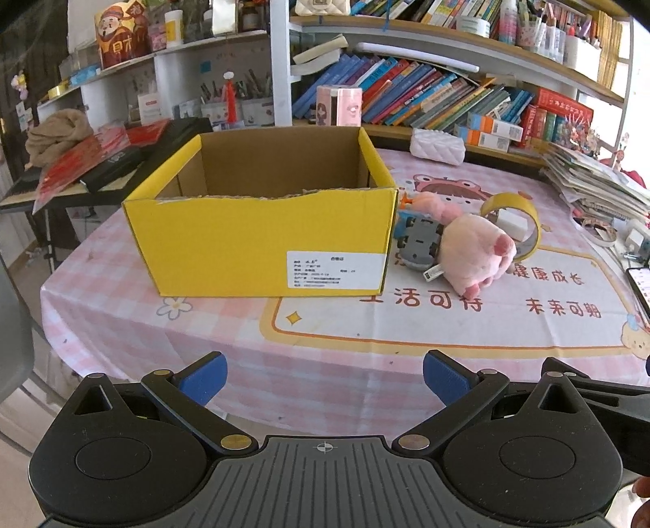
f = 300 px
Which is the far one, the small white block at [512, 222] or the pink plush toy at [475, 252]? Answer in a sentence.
Of the small white block at [512, 222] and the pink plush toy at [475, 252], the camera is farther from the small white block.
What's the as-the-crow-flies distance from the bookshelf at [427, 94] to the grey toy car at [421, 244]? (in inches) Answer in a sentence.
A string stretched from the bookshelf at [427, 94] to the grey toy car at [421, 244] would measure 22.1 in.
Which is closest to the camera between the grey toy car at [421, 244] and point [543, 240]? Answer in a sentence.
Looking at the grey toy car at [421, 244] and point [543, 240], what sits nearer the lens is the grey toy car at [421, 244].
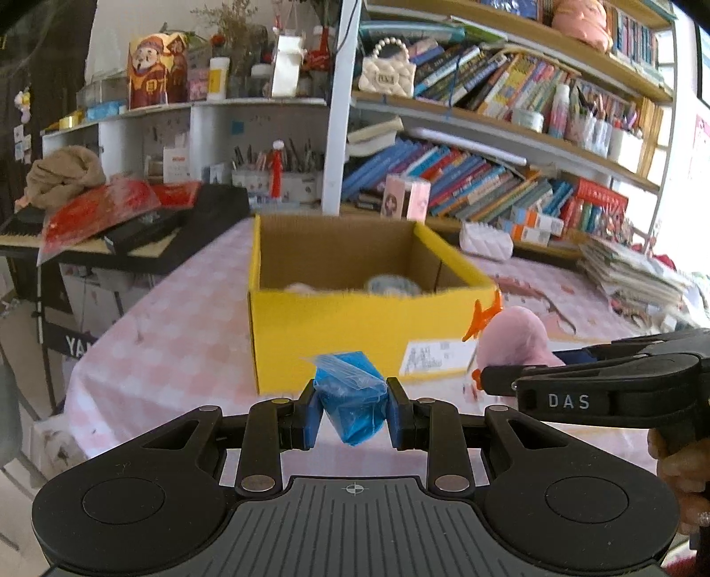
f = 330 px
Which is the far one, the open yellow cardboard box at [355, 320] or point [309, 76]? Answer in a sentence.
Of the open yellow cardboard box at [355, 320] and point [309, 76], the camera is farther from point [309, 76].
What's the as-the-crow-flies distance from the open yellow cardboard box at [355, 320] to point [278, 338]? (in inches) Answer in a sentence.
A string stretched from the open yellow cardboard box at [355, 320] to point [278, 338] would measure 2.7 in.
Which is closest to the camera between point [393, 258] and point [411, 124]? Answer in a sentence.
Looking at point [393, 258] and point [411, 124], what sits nearer the lens is point [393, 258].
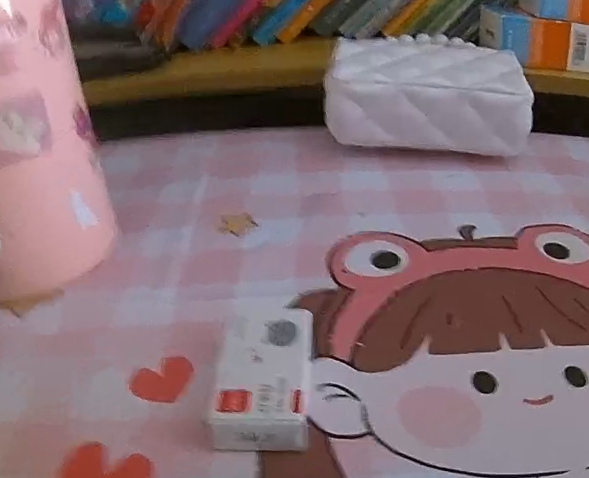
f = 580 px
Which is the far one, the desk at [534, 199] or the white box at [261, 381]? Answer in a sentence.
Of the desk at [534, 199] and the white box at [261, 381], the camera is farther from the desk.
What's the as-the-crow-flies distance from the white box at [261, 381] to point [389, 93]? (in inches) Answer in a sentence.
A string stretched from the white box at [261, 381] to point [389, 93] would measure 8.0 in.
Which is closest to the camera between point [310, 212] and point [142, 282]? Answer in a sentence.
Looking at point [310, 212] and point [142, 282], what sits nearer the lens is point [142, 282].
